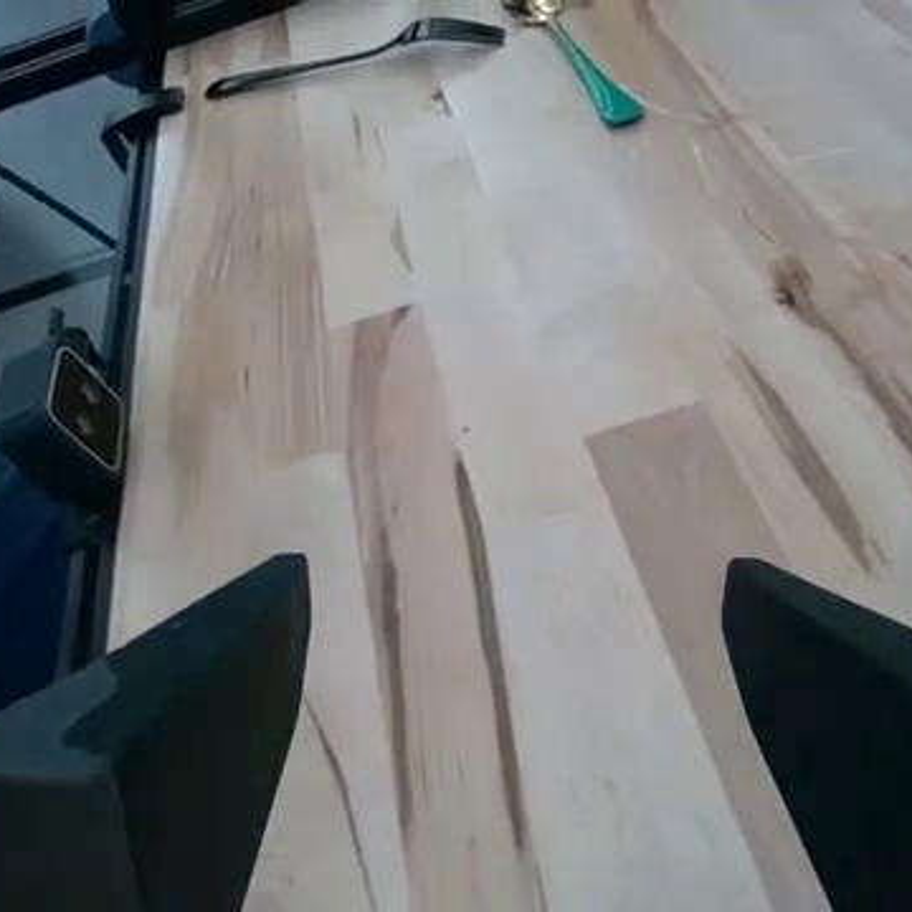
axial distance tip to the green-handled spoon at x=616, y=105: 0.362 m
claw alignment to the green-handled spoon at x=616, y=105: right by 0.076 m, up by 0.074 m
